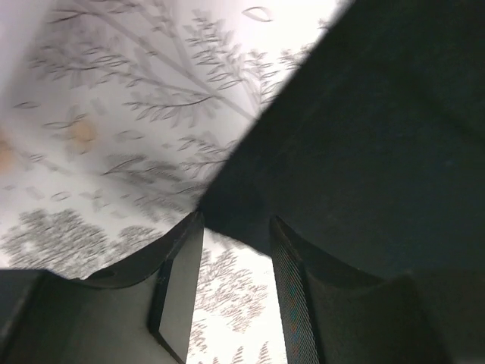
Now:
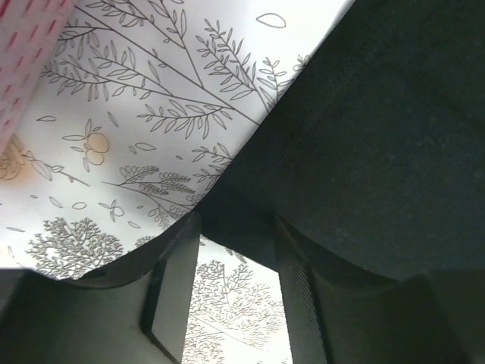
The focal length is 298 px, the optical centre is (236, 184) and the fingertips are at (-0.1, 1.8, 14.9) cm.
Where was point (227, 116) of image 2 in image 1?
[214, 105]
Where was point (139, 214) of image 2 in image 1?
[123, 203]
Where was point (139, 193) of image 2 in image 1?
[124, 182]
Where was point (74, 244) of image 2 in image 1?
[53, 237]
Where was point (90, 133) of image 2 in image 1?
[73, 121]
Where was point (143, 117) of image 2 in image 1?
[129, 105]
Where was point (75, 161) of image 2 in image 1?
[57, 150]
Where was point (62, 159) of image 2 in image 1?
[43, 148]
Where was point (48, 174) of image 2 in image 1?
[27, 163]
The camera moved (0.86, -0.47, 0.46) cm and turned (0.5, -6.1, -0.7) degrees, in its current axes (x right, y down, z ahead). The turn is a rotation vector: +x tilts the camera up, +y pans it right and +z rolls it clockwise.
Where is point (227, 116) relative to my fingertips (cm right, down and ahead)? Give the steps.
Same point in image 1: (214, 105)
Lens distortion: small
Corrected for the turn = (214, 105) rotated by (-0.5, 6.1, 0.7) degrees = (247, 108)
Disparity in x = 247 - 227 = 20 px
Pixels from centre = 247 - 236 = 11 px
Depth = (focal length · move right - pixels from centre · move ahead) / disparity = (298 · 0.86 - 11 · 0.46) / 20 = (256.28 - 5.06) / 20 = 251.22 / 20 = 12.6 cm
Right of the camera = (x - centre x) · depth / focal length = (227 - 236) · 12.6 / 298 = -0.4 cm
Down from the camera = (y - centre y) · depth / focal length = (116 - 184) · 12.6 / 298 = -2.9 cm
Offset = (right, down, depth) - fingertips = (-0.4, -2.9, 12.6) - (-0.1, 1.8, 14.9) = (-0.3, -4.7, -2.3) cm
Between the fingers? no
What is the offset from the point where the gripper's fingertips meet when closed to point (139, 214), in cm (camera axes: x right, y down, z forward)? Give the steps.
Same point in image 1: (123, 203)
Lens distortion: small
Corrected for the turn = (123, 203) rotated by (-0.5, 6.1, 0.7) degrees = (158, 204)
Disparity in x = 158 - 139 = 19 px
Pixels from centre = 158 - 236 = -78 px
Depth = (focal length · move right - pixels from centre · move ahead) / disparity = (298 · 0.86 - (-78) · 0.46) / 19 = (256.28 - (-35.88)) / 19 = 292.16 / 19 = 15.4 cm
Right of the camera = (x - centre x) · depth / focal length = (139 - 236) · 15.4 / 298 = -5.0 cm
Down from the camera = (y - centre y) · depth / focal length = (214 - 184) · 15.4 / 298 = 1.6 cm
Offset = (right, down, depth) - fingertips = (-5.0, 1.6, 15.4) - (-0.1, 1.8, 14.9) = (-4.9, -0.2, 0.5) cm
Between the fingers? maybe
